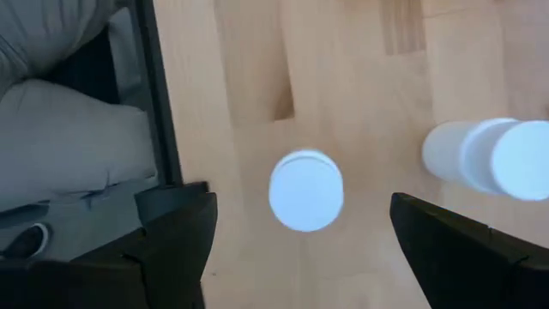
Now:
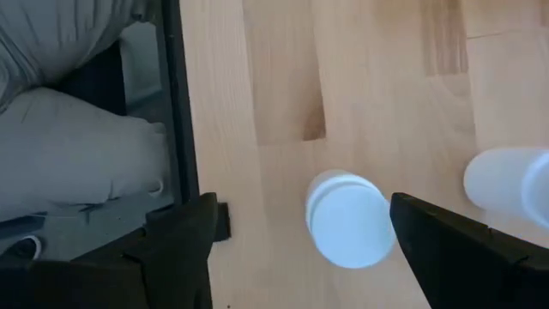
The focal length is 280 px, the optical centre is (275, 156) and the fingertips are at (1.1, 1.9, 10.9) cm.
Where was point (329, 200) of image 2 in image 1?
[285, 173]
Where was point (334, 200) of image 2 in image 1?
[290, 172]
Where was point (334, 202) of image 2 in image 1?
[290, 175]
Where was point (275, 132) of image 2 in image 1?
[248, 114]
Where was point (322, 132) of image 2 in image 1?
[291, 112]
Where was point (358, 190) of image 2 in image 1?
[312, 163]
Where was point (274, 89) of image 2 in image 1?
[245, 74]
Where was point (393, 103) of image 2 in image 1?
[356, 82]
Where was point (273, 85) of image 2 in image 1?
[244, 70]
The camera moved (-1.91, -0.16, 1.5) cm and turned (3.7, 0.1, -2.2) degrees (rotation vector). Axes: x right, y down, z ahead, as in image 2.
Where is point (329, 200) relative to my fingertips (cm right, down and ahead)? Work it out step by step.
Match in image 1: (285, 173)
Lens distortion: small
Corrected for the turn = (285, 173) rotated by (-3.7, -0.1, 2.2) degrees = (284, 192)
Disparity in x = 284 − 329 = -45 px
Pixels from centre = 284 − 275 = 9 px
Depth = (focal length × move right − pixels from centre × move ahead) / disparity = (280 × (-1.91) − 9 × 1.5) / (-45) = (-534.8 − 13.5) / (-45) = -548.3 / (-45) = 12.2 cm
Right of the camera = (x − centre x) × depth / focal length = (329 − 275) × 12.2 / 280 = 2.4 cm
Down from the camera = (y − centre y) × depth / focal length = (200 − 156) × 12.2 / 280 = 1.9 cm
Offset = (right, down, depth) − fingertips = (2.4, 1.9, 12.2) − (1.1, 1.9, 10.9) = (1.3, 0.0, 1.3) cm
Between the fingers? maybe
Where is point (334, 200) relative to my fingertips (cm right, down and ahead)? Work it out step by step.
Match in image 1: (290, 172)
Lens distortion: small
Corrected for the turn = (290, 172) rotated by (-3.7, -0.1, 2.2) degrees = (289, 191)
Disparity in x = 289 − 334 = -45 px
Pixels from centre = 289 − 275 = 14 px
Depth = (focal length × move right − pixels from centre × move ahead) / disparity = (280 × (-1.91) − 14 × 1.5) / (-45) = (-534.8 − 21) / (-45) = -555.8 / (-45) = 12.4 cm
Right of the camera = (x − centre x) × depth / focal length = (334 − 275) × 12.4 / 280 = 2.6 cm
Down from the camera = (y − centre y) × depth / focal length = (200 − 156) × 12.4 / 280 = 1.9 cm
Offset = (right, down, depth) − fingertips = (2.6, 1.9, 12.4) − (1.1, 1.9, 10.9) = (1.5, 0.0, 1.5) cm
Between the fingers? maybe
